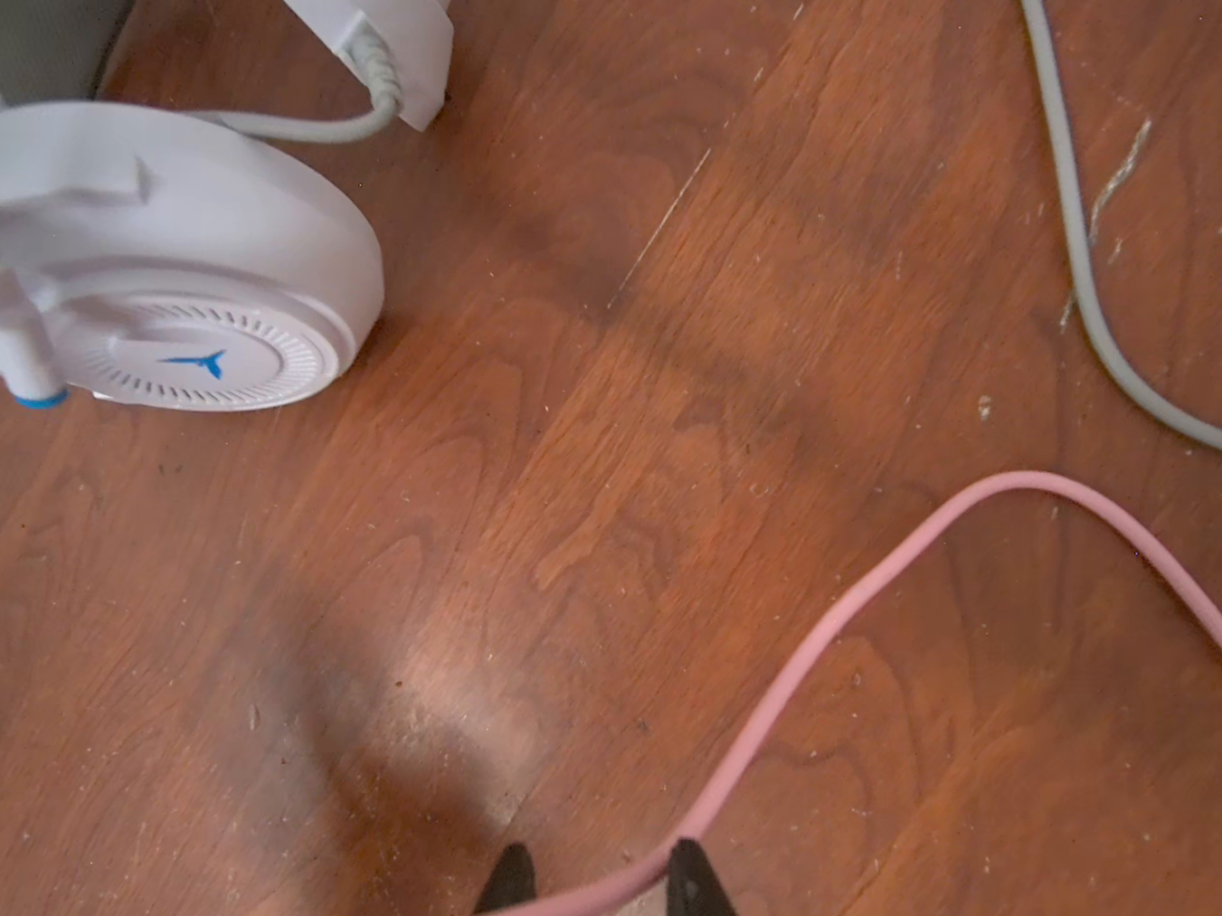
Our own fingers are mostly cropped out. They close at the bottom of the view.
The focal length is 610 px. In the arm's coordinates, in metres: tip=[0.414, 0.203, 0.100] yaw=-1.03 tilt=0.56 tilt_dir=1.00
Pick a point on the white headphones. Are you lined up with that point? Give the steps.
White headphones: at (161, 265)
Spot straight below the gripper: (673, 718)
Offset right in the image ≈ -0.101 m
Offset up in the image ≈ 0.106 m
Image right, in the arm's axes = (cos(yaw), sin(yaw)) = (cos(-1.03), sin(-1.03)) = (0.515, -0.857)
Image up, in the arm's axes = (-sin(yaw), cos(yaw)) = (0.857, 0.515)
Move = offset right × image right + offset up × image up = -0.101 × (0.515, -0.857) + 0.106 × (0.857, 0.515) = (0.039, 0.141) m
Goal = tip + move = (0.414, 0.203) + (0.039, 0.141) = (0.453, 0.344) m
Distance to move = √(0.039² + 0.141²) = 0.146 m
Lined up (within 0.02 m)? 0.146 ≥ 0.02, so no
